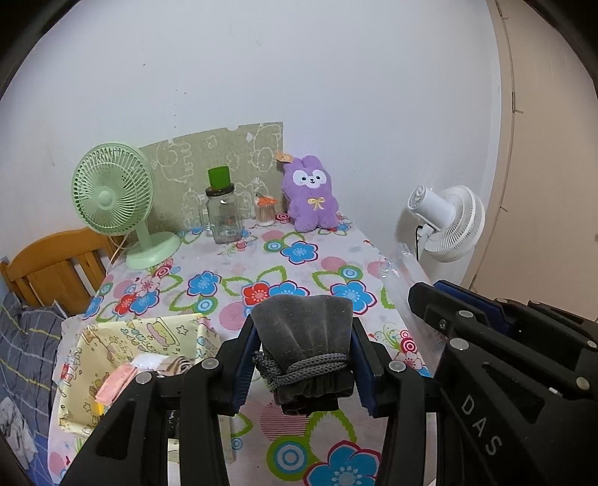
1. Pixel (280, 283) from the grey drawstring pouch seen at (305, 337), distance?
It comes to 33.4 centimetres.
2. How far does the camera sit from pixel (154, 229)?
Looks like 62.1 centimetres.
3. What is the distance between the camera and pixel (194, 338)?
The depth is 24.6 centimetres.
4. Given the floral table seen at (299, 258) and pixel (295, 282), return the one closer to the camera.
It's pixel (295, 282).
5. What is the direct line distance between the floral table seen at (299, 258) and pixel (194, 338)?
Around 29.9 centimetres, point to point.
6. Depth comparison between pixel (300, 357) and pixel (118, 253): which is farther?
Pixel (118, 253) sits farther back.
